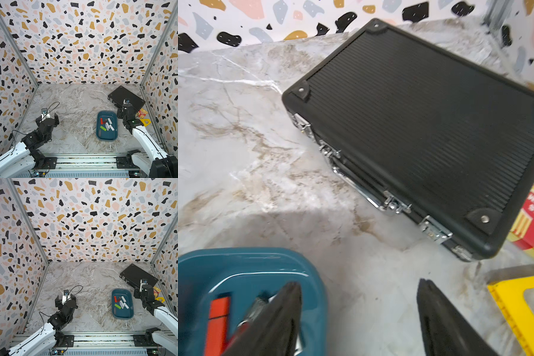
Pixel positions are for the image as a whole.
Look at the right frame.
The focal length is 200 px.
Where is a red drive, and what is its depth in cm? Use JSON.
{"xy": [218, 320], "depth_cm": 20.5}
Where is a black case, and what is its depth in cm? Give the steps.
Pixel: (435, 123)
Edge pixels: (303, 76), (529, 190)
Size in pixels = √((529 - 303)² + (190 - 76)²) = 253 px
True size ≈ 28.9 cm
Depth = focal length × true size / size in pixels = 200 × 28.9 / 253 = 22.8 cm
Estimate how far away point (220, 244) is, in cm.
24.8
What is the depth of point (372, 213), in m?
0.253
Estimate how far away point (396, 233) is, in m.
0.241
